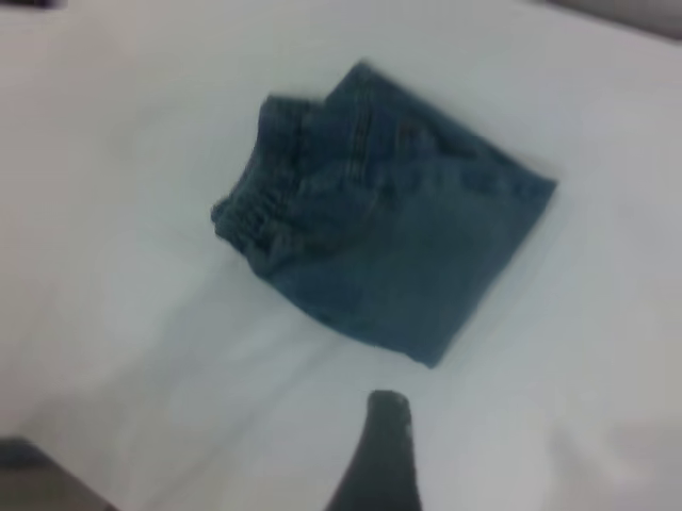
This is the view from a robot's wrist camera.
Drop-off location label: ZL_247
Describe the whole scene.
A dark blue-teal garment, which looks like folded denim pants or shorts with a gathered waistband, lies on a pale, plain surface. A dark, blurry shape, probably part of the gripper, pokes in at the bottom edge. Other dark or grey shapes are partly visible at the corners.
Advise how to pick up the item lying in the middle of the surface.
Pinch a raised fold or the bunched edge of the fabric and lift slowly so that it stays folded.
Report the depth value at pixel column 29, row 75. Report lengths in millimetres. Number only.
760
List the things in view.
A folded blue-teal garment, a pale surface, a dark shape at the bottom that is probably a gripper finger, and some unclear dark or grey shapes at the corners.
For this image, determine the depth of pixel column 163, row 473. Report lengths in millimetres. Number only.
587
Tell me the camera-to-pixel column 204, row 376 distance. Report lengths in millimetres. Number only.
597
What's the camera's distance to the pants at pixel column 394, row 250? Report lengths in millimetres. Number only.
529
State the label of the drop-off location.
The drop-off location label is ZL_247.
